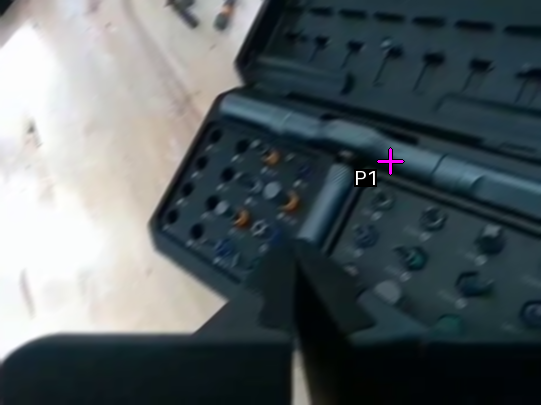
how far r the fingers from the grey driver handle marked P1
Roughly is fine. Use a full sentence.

The gap from the gripper tips to the grey driver handle marked P1 is around 53 mm.

